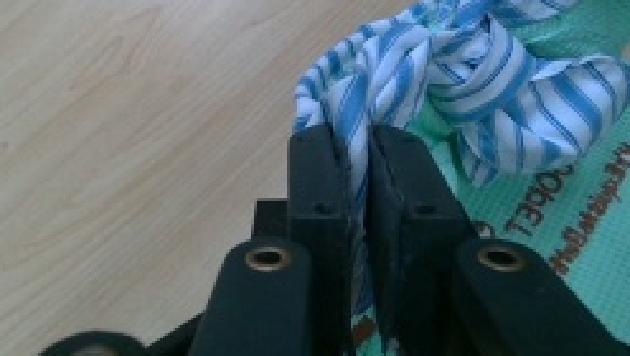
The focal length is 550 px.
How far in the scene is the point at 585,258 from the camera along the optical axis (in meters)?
0.191

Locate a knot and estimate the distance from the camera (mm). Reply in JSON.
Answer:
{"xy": [468, 69], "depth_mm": 111}

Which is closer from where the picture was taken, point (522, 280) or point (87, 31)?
point (522, 280)

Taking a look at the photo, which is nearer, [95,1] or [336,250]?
[336,250]

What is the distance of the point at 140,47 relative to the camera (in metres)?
0.262

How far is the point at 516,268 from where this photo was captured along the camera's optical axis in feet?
0.225

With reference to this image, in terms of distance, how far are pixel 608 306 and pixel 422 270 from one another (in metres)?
0.138

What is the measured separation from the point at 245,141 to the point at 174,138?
3.2 cm

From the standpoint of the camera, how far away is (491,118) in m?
0.121

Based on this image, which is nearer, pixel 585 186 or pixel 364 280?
pixel 364 280

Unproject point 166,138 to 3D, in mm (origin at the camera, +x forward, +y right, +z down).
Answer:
(237, -65, -17)

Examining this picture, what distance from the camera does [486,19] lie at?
0.368 feet

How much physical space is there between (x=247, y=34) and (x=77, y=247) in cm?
12.2

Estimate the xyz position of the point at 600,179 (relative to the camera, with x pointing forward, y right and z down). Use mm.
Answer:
(200, 102, 0)

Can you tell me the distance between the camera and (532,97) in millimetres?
120

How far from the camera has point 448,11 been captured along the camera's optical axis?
115 mm

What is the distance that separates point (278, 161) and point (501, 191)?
87 millimetres

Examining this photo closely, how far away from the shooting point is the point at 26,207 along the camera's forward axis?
0.228m
